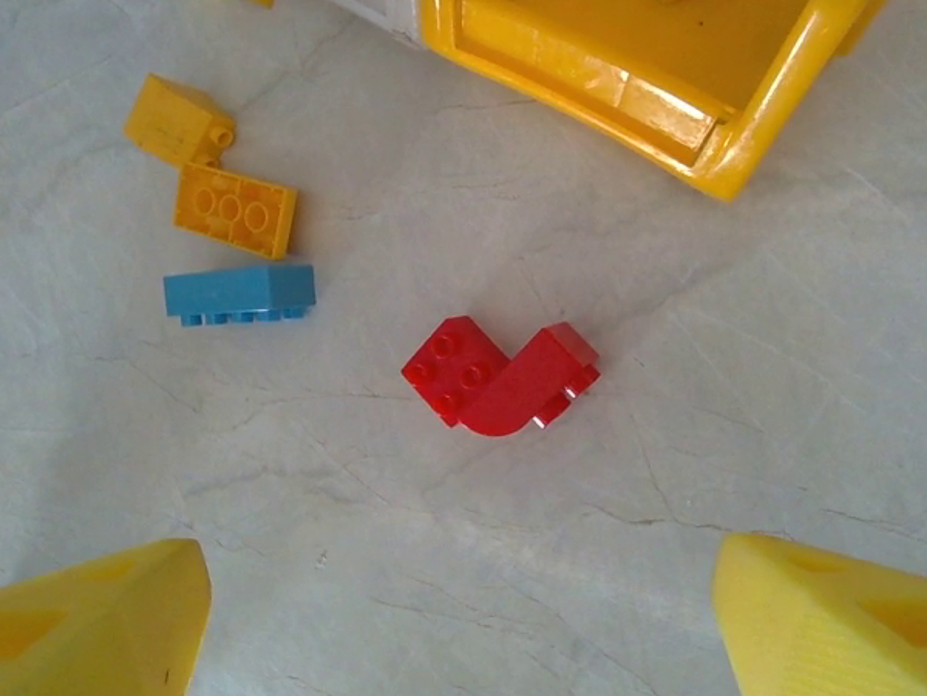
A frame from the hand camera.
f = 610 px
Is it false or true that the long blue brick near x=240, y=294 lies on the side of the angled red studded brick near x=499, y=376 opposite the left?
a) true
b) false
b) false

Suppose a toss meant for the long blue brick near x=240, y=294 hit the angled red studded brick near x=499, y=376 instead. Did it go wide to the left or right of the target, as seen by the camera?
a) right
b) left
a) right

